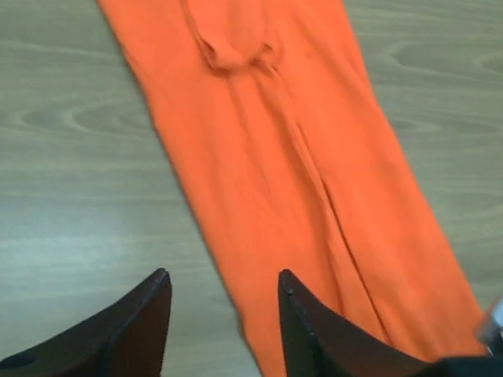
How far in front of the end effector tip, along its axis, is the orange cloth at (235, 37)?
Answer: Still 10.4 inches.
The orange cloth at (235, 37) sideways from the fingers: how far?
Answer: That's 0.1 inches to the right.
